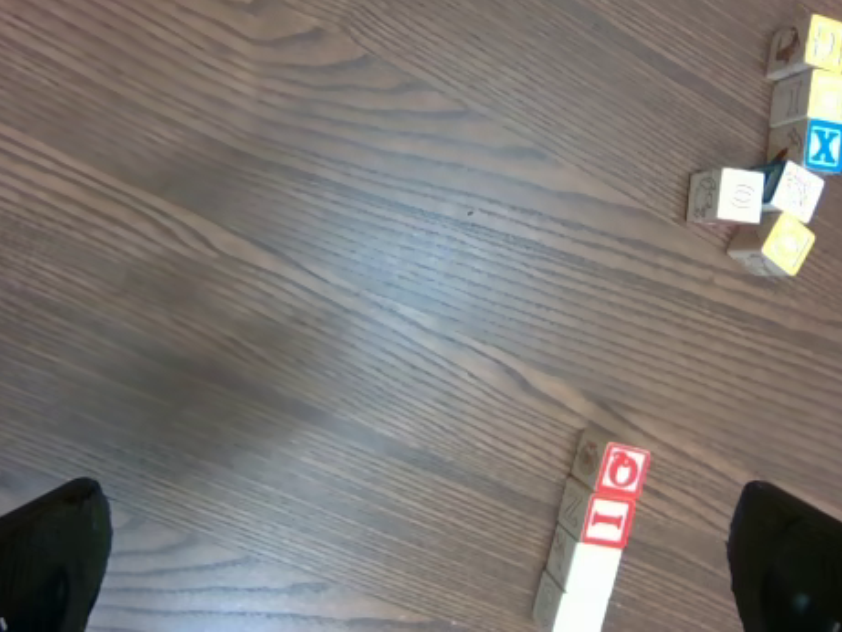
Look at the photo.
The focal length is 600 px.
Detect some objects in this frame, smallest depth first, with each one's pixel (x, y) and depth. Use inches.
- white block: [576, 567], 13.5 in
- white block: [590, 517], 13.5 in
- white block: [720, 194], 13.8 in
- white block: [789, 187], 14.2 in
- yellow letter block: [780, 245], 14.2 in

